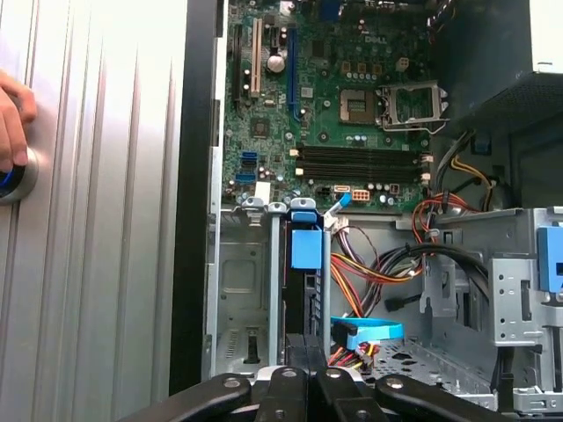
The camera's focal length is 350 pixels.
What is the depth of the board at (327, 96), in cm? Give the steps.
True span ≈ 21.9 cm
Opposite edges: (323, 208), (331, 22)
Apparent span = √((331 - 323)² + (208 - 22)²) = 186 px
Depth = focal length × true span / apparent span = 350 × 21.9 / 186 = 41.2 cm
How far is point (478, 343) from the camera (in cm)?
30.4
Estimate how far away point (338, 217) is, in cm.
39.3
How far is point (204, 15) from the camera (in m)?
0.226
